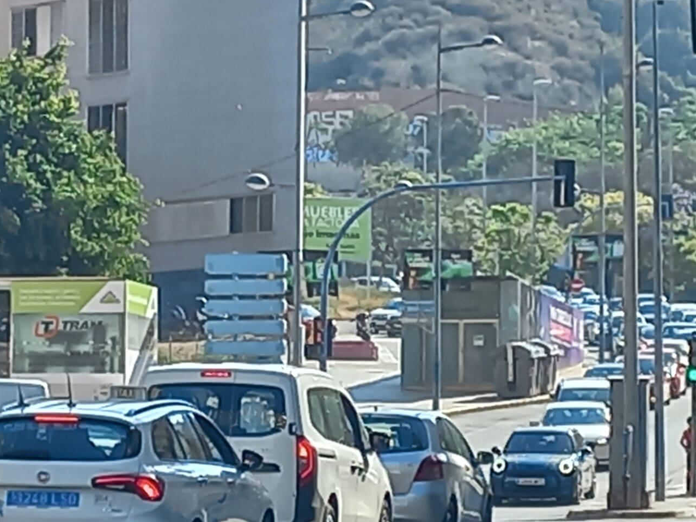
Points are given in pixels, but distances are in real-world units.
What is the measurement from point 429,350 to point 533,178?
31.3 metres

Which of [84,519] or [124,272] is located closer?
[84,519]

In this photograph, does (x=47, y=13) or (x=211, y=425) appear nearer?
(x=211, y=425)

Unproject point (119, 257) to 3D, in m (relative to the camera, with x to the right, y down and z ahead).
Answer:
(-6.31, -0.10, 57.50)

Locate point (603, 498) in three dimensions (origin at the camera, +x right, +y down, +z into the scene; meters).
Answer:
(5.33, 4.95, 43.58)

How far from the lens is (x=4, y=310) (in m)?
57.0

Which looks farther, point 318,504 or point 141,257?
point 141,257

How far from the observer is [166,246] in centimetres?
7024

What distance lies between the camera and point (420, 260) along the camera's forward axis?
6937 cm

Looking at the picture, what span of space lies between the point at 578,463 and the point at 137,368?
370 inches

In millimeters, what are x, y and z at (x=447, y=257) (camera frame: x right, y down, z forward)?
(3778, -133, 78963)

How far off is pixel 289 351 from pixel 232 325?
668 centimetres

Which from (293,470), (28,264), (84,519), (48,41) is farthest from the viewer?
(48,41)

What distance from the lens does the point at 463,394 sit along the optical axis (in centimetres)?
7032

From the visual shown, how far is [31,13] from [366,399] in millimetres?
17396

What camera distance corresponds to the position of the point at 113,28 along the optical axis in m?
68.8

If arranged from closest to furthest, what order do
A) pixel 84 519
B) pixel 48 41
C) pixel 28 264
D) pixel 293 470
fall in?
pixel 84 519 → pixel 293 470 → pixel 28 264 → pixel 48 41

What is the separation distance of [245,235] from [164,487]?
2085 inches

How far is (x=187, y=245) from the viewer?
6975 centimetres

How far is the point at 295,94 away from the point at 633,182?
100 feet

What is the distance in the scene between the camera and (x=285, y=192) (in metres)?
67.0

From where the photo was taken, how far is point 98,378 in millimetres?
41981

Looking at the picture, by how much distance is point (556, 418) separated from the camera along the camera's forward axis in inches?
1908
